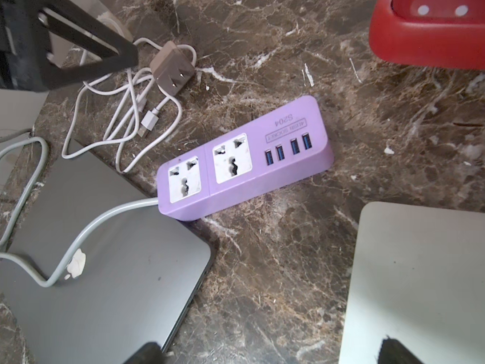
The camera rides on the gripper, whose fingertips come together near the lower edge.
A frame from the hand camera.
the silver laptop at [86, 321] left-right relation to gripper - Left.
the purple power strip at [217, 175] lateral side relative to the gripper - Left.
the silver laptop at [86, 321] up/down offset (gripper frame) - Down by 11.9 cm.
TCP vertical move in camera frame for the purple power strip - Up.
